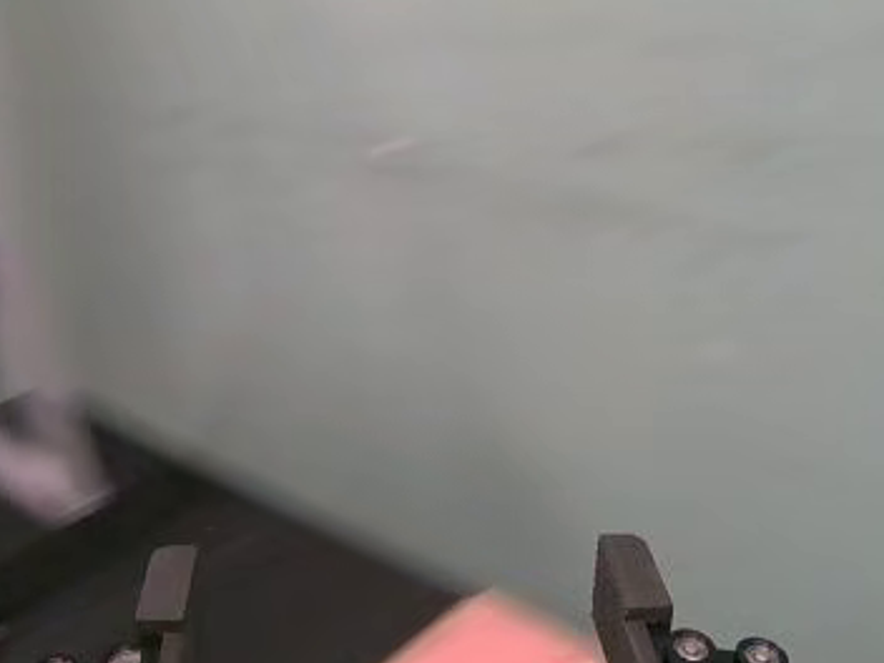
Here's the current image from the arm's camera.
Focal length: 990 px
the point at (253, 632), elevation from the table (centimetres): 0
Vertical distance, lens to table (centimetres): 42
